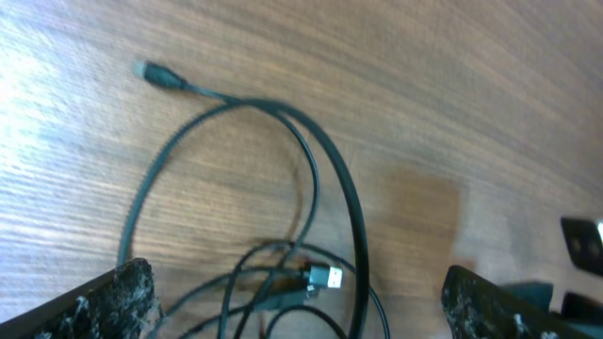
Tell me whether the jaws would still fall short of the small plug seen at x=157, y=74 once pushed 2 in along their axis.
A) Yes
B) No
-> A
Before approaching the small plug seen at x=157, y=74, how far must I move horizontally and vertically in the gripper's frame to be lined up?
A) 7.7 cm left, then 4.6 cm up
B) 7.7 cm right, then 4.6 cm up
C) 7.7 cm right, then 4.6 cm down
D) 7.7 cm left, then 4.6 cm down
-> A
